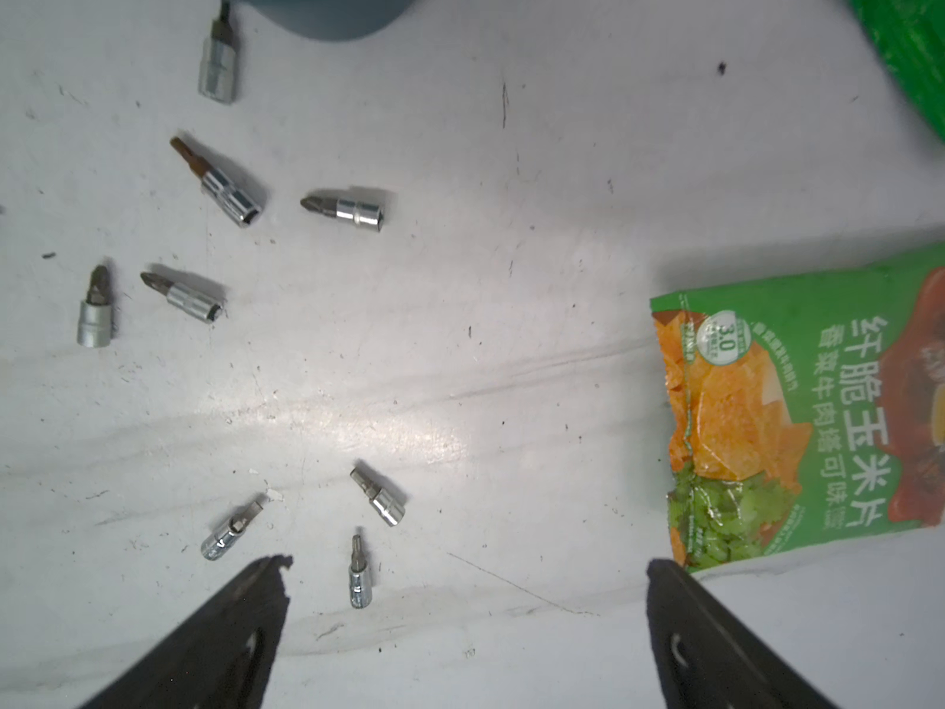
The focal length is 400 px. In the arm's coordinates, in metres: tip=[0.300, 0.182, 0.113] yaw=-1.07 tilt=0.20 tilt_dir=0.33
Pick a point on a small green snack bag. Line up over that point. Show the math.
Small green snack bag: at (918, 33)
Where the gripper would land: (463, 408)
Error right in the picture ≈ 0.164 m
Error up in the picture ≈ 0.141 m
Picture right, in the arm's axes = (cos(yaw), sin(yaw)) = (cos(-1.07), sin(-1.07)) = (0.480, -0.877)
Picture up, in the arm's axes = (-sin(yaw), cos(yaw)) = (0.877, 0.480)
Move = error right × picture right + error up × picture up = 0.164 × (0.480, -0.877) + 0.141 × (0.877, 0.480) = (0.202, -0.076) m
New position = tip + move = (0.300, 0.182) + (0.202, -0.076) = (0.502, 0.106) m
Length of the move = √(0.202² + (-0.076)²) = 0.216 m
Lined up already (within 0.02 m)? 0.216 ≥ 0.02, so no
